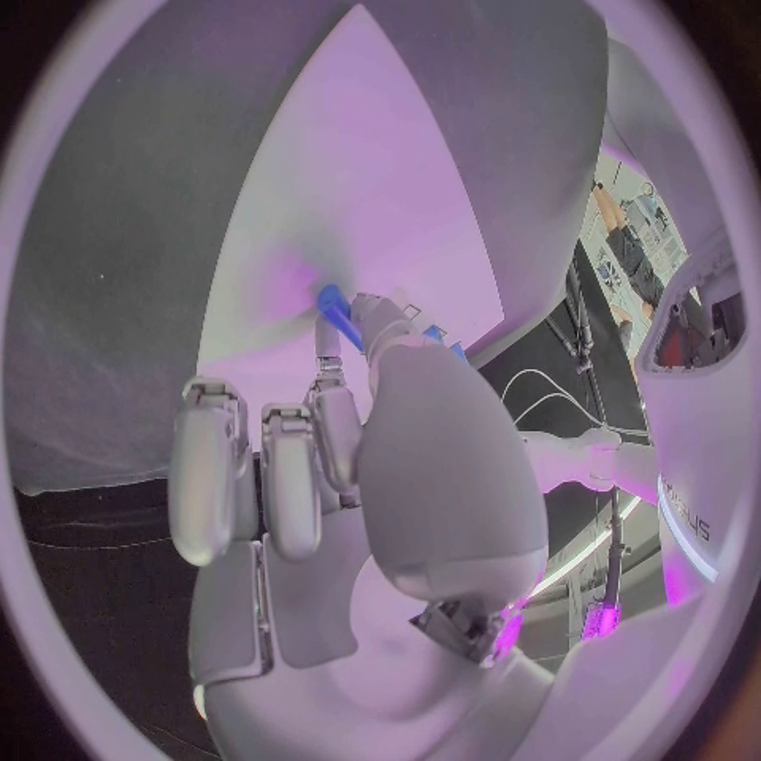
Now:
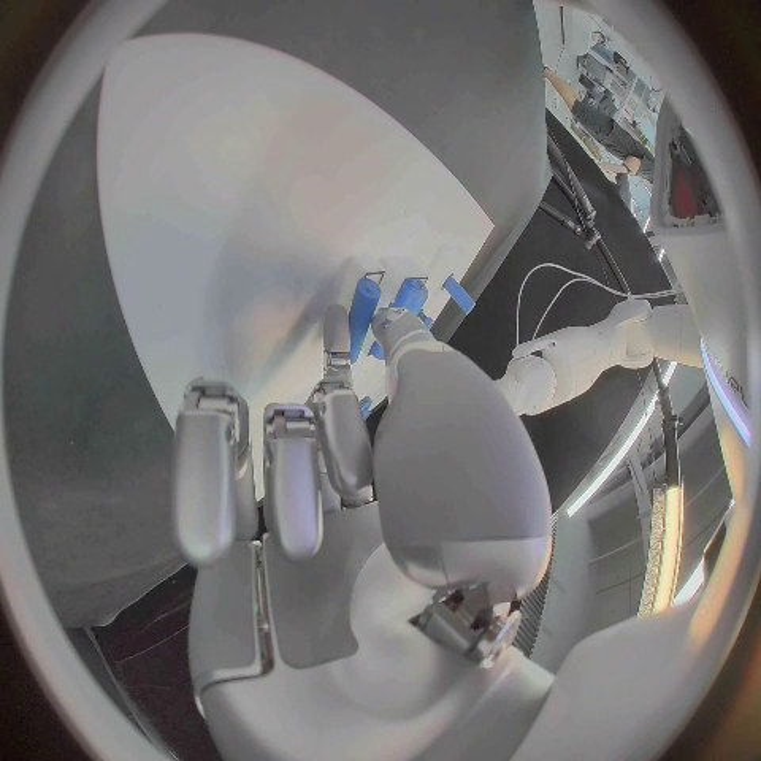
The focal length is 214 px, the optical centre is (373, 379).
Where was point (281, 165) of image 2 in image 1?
[400, 191]
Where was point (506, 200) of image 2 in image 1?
[521, 301]
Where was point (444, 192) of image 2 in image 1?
[480, 273]
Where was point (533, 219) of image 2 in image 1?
[536, 328]
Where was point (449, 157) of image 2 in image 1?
[494, 249]
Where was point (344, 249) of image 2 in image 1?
[403, 275]
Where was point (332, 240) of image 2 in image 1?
[399, 263]
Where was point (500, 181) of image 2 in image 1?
[521, 284]
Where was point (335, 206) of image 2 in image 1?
[413, 241]
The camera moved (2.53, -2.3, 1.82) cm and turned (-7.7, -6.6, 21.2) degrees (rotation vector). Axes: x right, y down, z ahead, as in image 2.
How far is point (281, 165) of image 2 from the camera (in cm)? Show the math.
In image 1: (400, 191)
Lens distortion: too large to triangulate
Depth ≈ 5.7 cm
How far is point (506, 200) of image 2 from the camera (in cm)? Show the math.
In image 1: (521, 301)
Lens distortion: too large to triangulate
Depth ≈ 23.7 cm
